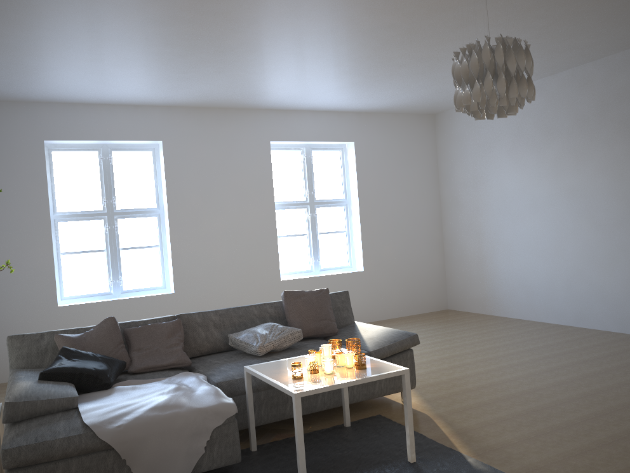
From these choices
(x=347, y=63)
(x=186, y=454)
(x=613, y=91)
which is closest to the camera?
(x=186, y=454)

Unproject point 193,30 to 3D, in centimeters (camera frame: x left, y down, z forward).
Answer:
(88, -150, 410)

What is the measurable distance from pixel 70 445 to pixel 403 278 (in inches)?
225

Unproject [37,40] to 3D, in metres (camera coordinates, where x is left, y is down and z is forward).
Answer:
(2.00, -1.41, 4.06)

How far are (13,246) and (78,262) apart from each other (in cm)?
69

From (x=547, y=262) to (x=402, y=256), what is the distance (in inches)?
76.5

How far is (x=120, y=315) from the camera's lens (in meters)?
6.06

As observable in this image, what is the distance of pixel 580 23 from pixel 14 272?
5665 mm

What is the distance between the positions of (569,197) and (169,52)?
14.5 ft

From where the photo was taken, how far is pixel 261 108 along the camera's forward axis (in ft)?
22.3

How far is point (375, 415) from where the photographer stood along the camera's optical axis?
12.4ft

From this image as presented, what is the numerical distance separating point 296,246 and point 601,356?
377 cm

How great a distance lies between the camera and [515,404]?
3.80 meters

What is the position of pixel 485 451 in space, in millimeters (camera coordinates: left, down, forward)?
(-931, 1173, 3068)

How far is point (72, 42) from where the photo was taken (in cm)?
415

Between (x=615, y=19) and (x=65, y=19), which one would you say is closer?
(x=65, y=19)

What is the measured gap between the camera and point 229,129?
667 centimetres

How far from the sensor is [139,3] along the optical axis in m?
3.57

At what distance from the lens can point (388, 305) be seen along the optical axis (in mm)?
7640

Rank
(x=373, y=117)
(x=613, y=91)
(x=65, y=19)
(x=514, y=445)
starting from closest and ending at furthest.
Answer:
(x=514, y=445) → (x=65, y=19) → (x=613, y=91) → (x=373, y=117)

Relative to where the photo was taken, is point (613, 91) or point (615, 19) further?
point (613, 91)

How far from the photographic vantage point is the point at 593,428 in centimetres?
329

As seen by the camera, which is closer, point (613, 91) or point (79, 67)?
point (79, 67)
